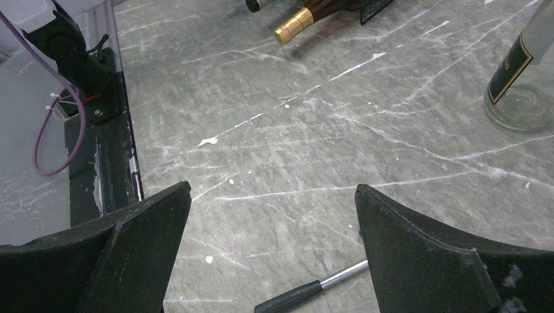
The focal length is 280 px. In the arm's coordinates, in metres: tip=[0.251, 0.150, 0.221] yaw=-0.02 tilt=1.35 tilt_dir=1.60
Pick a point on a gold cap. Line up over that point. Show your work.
Gold cap: pixel (300, 21)
Going straight down, the gripper lands at: (317, 252)
Offset right in the picture ≈ -0.002 m
Offset up in the picture ≈ 0.339 m
Picture right, in the arm's axes = (cos(yaw), sin(yaw)) = (cos(-0.02), sin(-0.02)) = (1.000, -0.020)
Picture up, in the arm's axes = (-sin(yaw), cos(yaw)) = (0.020, 1.000)
Move = offset right · picture right + offset up · picture up = -0.002 · (1.000, -0.020) + 0.339 · (0.020, 1.000) = (0.005, 0.339) m
New position = tip + move = (0.251, 0.150) + (0.005, 0.339) = (0.256, 0.489) m
Length of the move = √(0.005² + 0.339²) = 0.339 m
Lined up already (within 0.02 m)? 0.339 ≥ 0.02, so no
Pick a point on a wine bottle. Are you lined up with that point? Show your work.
Wine bottle: pixel (316, 13)
Going straight down, the gripper lands at: (317, 252)
Offset right in the picture ≈ 0.024 m
Offset up in the picture ≈ 0.353 m
Picture right, in the arm's axes = (cos(yaw), sin(yaw)) = (cos(-0.02), sin(-0.02)) = (1.000, -0.020)
Picture up, in the arm's axes = (-sin(yaw), cos(yaw)) = (0.020, 1.000)
Move = offset right · picture right + offset up · picture up = 0.024 · (1.000, -0.020) + 0.353 · (0.020, 1.000) = (0.031, 0.353) m
New position = tip + move = (0.251, 0.150) + (0.031, 0.353) = (0.282, 0.503) m
Length of the move = √(0.031² + 0.353²) = 0.354 m
Lined up (within 0.02 m)? 0.354 ≥ 0.02, so no
